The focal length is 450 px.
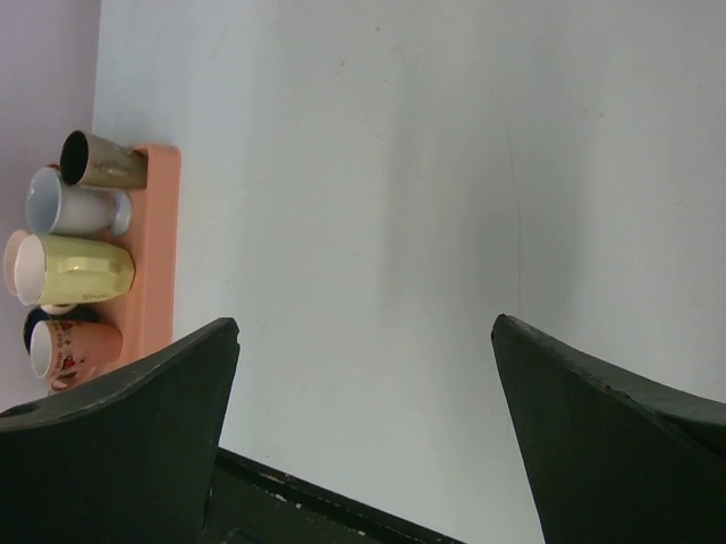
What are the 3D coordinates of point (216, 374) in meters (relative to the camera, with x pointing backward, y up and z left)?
(-0.128, -0.029, 0.044)

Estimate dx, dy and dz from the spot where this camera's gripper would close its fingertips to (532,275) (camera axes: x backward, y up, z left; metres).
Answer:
(-0.192, 0.016, -0.128)

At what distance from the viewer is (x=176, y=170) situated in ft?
1.875

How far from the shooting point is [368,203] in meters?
0.422

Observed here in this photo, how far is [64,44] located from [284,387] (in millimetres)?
680

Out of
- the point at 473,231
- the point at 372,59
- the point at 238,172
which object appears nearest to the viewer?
the point at 473,231

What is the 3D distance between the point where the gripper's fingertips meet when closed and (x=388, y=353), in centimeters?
26.2

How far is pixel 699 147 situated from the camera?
0.288 meters

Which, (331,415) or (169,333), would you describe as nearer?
(331,415)

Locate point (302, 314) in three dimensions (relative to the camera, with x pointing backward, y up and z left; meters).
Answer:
(-0.460, -0.041, 0.068)

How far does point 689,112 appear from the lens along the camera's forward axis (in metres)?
0.292

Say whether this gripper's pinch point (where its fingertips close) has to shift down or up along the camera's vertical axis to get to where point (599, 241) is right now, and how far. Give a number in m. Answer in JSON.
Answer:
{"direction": "up", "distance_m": 0.041}

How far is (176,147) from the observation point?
58.0 centimetres

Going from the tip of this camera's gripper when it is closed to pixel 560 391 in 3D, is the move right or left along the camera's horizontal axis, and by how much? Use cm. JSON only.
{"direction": "right", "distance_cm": 4.4}

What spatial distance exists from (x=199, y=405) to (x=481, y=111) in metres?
0.333

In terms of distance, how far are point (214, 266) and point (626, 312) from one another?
43.1 centimetres

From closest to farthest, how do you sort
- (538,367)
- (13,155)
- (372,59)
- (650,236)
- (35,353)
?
(538,367), (650,236), (372,59), (35,353), (13,155)

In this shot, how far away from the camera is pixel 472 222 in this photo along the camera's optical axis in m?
0.367

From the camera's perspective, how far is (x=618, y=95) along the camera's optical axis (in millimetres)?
314

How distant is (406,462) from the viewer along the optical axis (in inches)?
15.50

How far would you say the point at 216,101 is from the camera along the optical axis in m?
0.543

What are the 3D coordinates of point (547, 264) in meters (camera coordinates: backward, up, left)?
(-0.336, 0.008, -0.136)

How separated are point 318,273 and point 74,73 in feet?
2.021

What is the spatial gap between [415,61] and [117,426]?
400 mm

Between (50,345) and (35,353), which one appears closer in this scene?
(50,345)

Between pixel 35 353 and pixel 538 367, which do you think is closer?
pixel 538 367

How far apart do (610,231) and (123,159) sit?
532 millimetres
